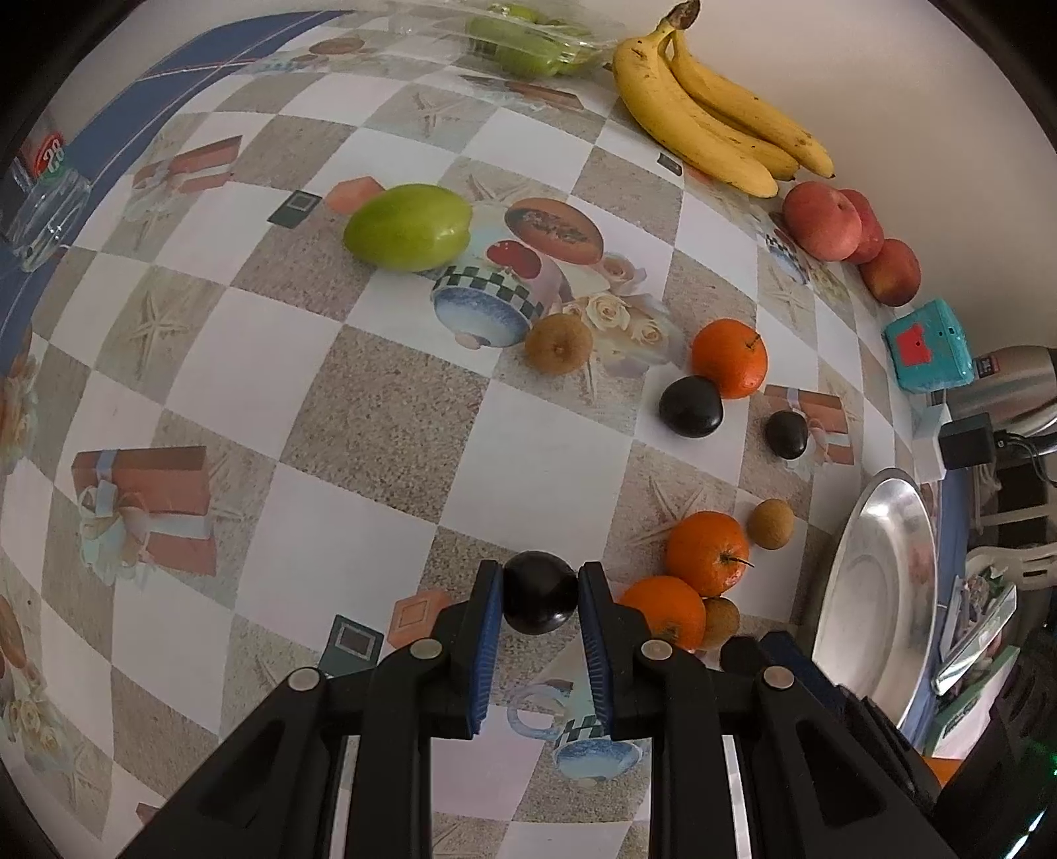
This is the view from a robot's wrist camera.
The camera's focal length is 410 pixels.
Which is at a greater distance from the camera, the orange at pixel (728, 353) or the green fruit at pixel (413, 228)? My answer is the orange.
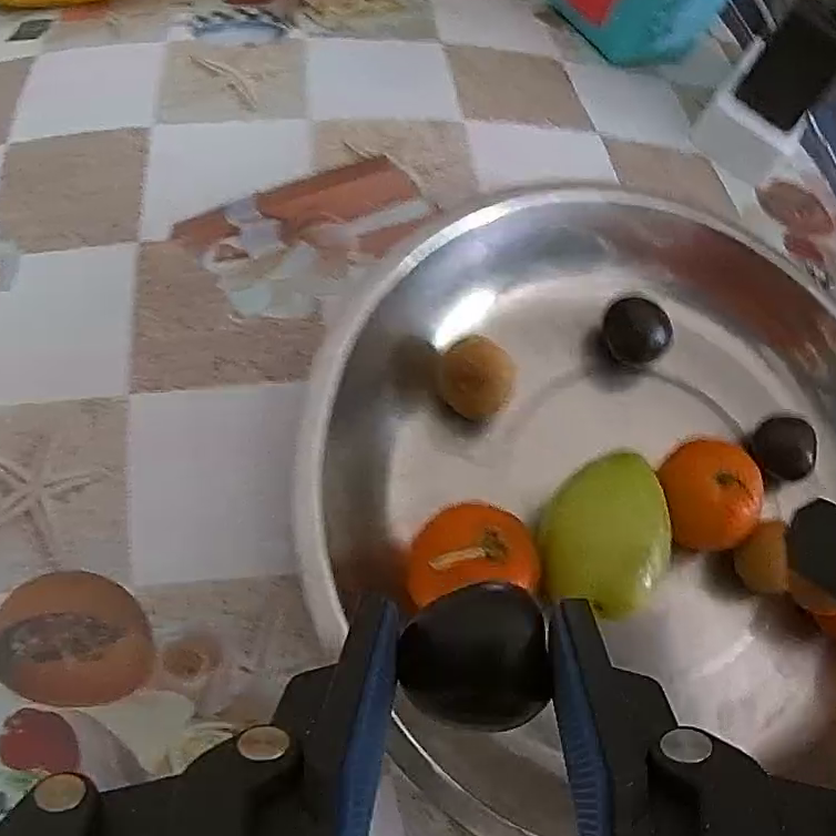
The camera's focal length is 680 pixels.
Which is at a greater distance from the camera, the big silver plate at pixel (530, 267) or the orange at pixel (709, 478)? My answer is the big silver plate.
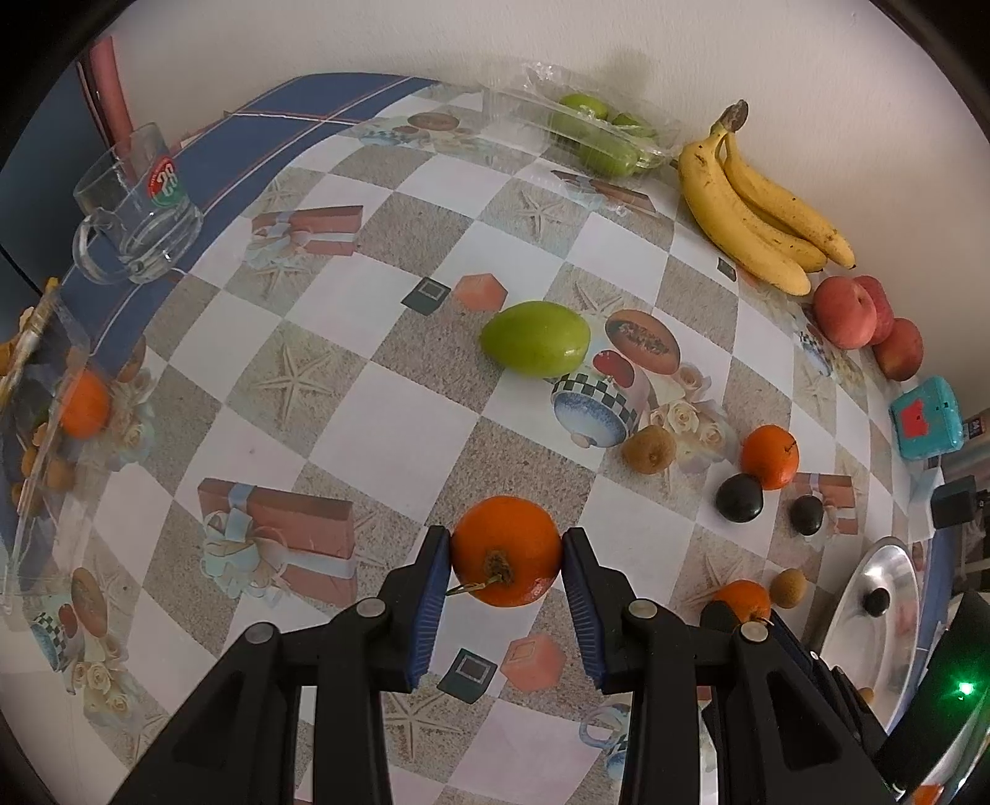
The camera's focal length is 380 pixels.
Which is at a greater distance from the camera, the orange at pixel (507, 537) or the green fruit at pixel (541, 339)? My answer is the green fruit.
